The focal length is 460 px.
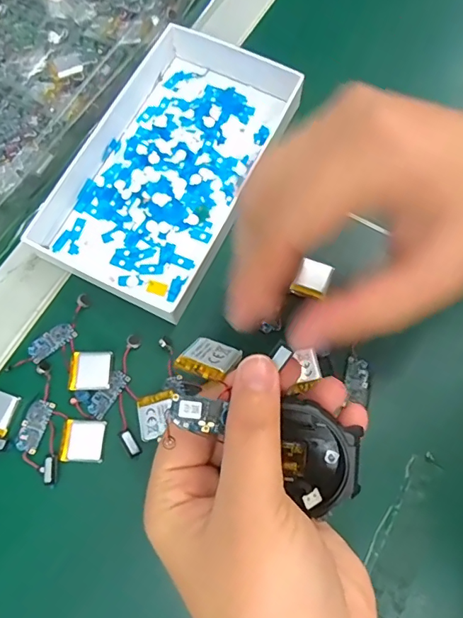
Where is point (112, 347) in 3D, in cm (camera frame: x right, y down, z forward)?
(-6.8, 2.2, 26.5)

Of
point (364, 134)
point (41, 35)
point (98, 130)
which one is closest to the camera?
point (364, 134)

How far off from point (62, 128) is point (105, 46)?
7.0 centimetres

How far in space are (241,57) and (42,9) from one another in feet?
0.534

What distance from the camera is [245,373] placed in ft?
0.555

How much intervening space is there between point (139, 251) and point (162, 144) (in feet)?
0.250

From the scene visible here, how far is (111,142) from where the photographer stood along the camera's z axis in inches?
11.78

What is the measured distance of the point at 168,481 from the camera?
178mm

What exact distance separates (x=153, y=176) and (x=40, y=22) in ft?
0.530

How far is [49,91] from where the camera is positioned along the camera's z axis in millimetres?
317

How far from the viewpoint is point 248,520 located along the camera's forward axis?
0.147 m

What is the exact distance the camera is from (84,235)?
0.938 ft

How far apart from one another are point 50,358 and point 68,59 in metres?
0.212

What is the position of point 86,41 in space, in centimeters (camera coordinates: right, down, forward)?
(-10.3, -18.9, 32.7)

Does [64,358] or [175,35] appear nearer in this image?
[64,358]

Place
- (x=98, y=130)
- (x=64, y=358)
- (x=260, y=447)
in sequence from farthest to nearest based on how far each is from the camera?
(x=98, y=130) > (x=64, y=358) > (x=260, y=447)

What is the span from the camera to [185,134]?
304mm

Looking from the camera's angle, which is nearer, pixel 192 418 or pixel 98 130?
pixel 192 418

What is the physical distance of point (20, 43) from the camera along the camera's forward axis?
333 mm

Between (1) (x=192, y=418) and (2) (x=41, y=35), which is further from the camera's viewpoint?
(2) (x=41, y=35)

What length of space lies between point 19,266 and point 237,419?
19.3cm

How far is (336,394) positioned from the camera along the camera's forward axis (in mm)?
182

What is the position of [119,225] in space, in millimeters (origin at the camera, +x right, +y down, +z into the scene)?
(-69, -52, 287)
